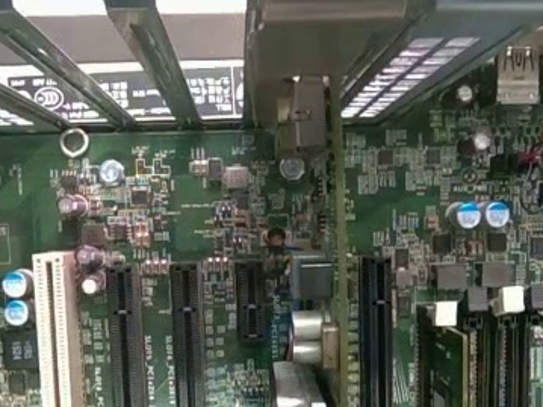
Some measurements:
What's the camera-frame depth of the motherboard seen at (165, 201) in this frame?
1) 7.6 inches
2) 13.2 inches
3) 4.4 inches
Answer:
1)
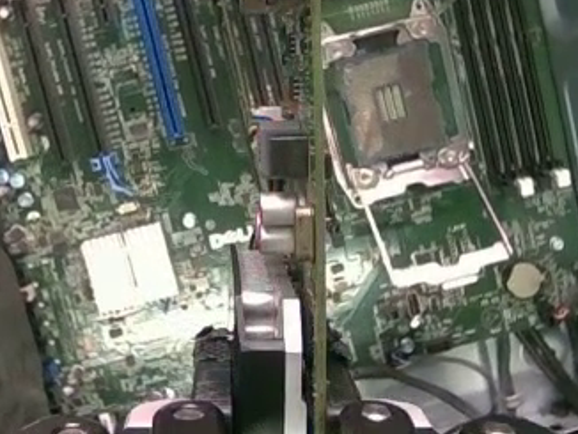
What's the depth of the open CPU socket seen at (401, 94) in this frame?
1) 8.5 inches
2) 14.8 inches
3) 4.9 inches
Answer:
2)
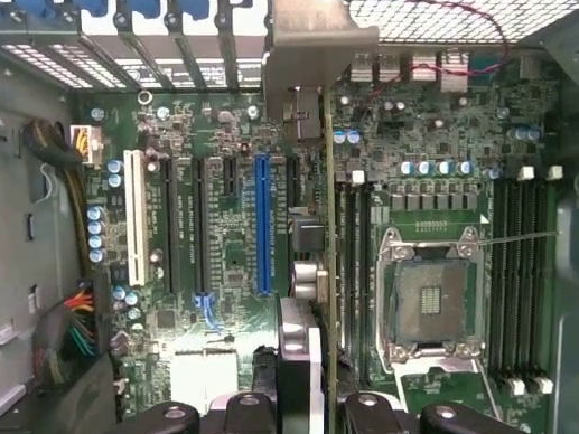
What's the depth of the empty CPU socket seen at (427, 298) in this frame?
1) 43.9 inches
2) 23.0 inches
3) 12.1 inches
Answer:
3)
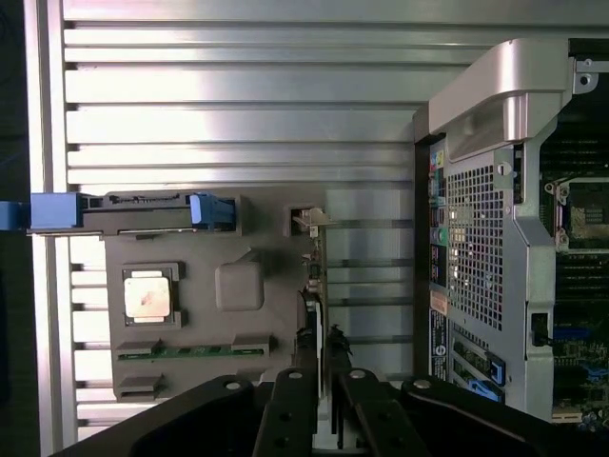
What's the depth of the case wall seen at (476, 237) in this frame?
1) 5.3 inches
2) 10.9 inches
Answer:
2)
